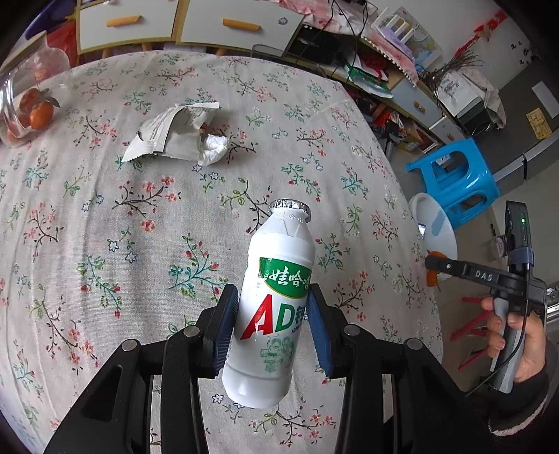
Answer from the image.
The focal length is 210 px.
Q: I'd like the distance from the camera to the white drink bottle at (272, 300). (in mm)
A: 88 millimetres
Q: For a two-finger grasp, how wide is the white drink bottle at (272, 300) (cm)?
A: 3.0 centimetres
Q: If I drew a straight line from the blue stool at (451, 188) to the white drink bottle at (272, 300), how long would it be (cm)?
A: 113.0 centimetres
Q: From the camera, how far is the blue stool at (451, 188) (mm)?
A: 762 millimetres
